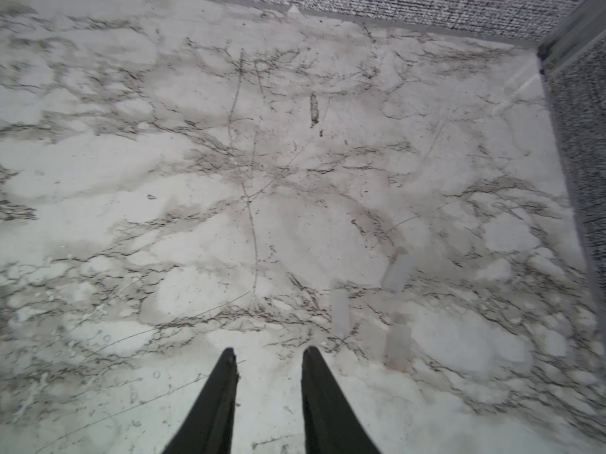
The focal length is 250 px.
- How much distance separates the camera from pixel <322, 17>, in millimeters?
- Looks like 346 millimeters.
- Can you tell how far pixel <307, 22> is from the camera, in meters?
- Pixel <307, 22> sits about 0.338 meters away.
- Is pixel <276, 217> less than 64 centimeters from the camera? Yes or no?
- yes
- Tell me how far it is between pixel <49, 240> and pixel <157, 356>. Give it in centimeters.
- ~15.0 centimeters
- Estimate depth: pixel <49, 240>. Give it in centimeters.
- Looks like 21.5 centimeters.
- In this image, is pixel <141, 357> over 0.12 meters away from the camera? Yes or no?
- yes
